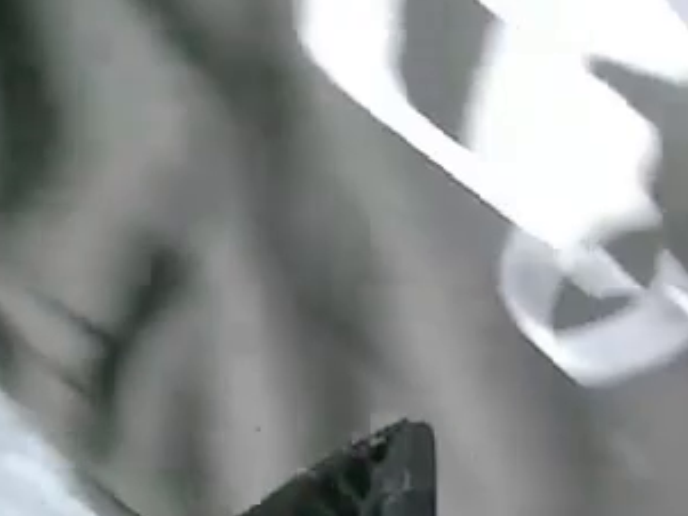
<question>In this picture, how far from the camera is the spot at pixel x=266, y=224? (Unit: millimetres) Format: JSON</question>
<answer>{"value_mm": 160}</answer>
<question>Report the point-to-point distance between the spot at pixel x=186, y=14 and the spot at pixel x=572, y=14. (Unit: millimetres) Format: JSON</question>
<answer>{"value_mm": 53}</answer>
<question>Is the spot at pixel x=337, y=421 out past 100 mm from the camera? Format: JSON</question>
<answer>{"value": true}</answer>
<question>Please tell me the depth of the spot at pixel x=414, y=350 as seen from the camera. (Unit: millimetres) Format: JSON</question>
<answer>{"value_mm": 165}</answer>
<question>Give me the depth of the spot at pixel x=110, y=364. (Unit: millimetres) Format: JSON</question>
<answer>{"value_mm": 175}</answer>
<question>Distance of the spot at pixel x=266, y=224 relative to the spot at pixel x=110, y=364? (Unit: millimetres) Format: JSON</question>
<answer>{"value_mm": 37}</answer>
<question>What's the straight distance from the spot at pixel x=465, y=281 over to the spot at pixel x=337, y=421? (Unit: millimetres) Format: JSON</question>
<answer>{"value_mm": 34}</answer>
